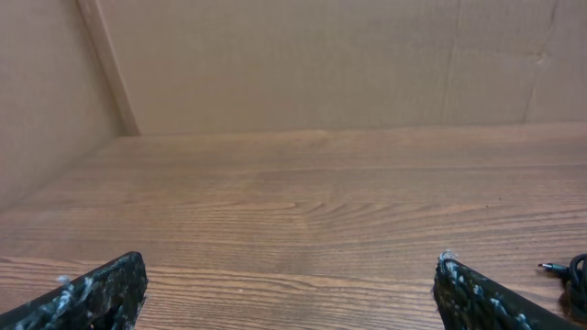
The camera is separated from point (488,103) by 21.6 inches.
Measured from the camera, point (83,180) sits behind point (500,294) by 18.6 inches.
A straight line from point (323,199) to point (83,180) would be 17.6 inches long.
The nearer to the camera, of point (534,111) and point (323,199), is point (323,199).
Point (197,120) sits 26.1 inches from the camera.
